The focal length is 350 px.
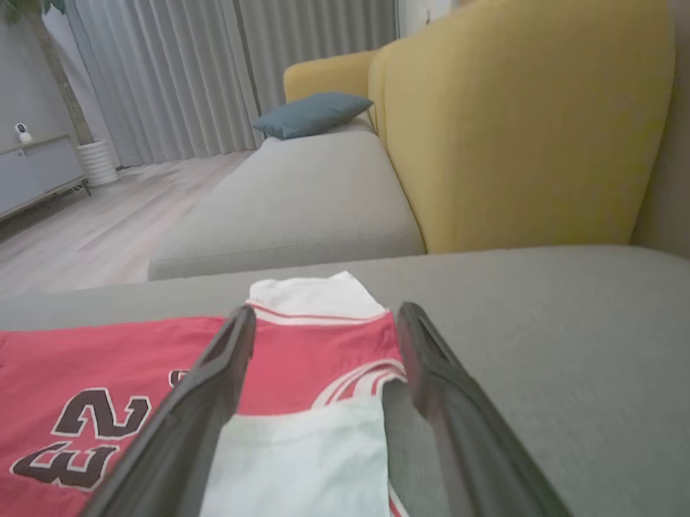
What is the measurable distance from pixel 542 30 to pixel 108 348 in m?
0.625

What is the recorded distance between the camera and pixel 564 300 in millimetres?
357

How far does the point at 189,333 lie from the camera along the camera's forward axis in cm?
34.8

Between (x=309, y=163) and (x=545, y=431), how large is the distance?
3.240 ft

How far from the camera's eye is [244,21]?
328.4cm

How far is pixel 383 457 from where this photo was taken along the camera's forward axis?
0.699ft

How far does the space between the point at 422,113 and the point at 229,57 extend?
11.143 feet

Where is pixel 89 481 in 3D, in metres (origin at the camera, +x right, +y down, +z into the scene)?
(-0.178, 0.155, 0.219)

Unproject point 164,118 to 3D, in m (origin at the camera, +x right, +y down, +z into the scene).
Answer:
(-1.866, -1.443, 3.625)

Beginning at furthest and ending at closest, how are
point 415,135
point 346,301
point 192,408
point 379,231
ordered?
point 415,135 → point 379,231 → point 346,301 → point 192,408

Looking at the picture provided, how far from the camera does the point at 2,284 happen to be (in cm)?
146.9

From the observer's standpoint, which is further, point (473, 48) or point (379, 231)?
point (379, 231)

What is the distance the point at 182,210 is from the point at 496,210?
1973 millimetres

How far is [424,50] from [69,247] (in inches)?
77.79

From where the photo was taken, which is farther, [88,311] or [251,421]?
[88,311]

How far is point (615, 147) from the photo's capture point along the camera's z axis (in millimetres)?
513

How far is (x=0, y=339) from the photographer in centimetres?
34.4

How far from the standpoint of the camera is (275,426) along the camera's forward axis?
24.1cm

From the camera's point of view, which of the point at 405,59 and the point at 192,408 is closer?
the point at 192,408

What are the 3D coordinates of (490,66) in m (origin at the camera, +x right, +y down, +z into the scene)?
(0.188, -0.249, 0.486)

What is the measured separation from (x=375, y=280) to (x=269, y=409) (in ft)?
0.701

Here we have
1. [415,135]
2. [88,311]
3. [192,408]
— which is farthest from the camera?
[415,135]

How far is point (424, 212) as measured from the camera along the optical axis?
69.4 cm
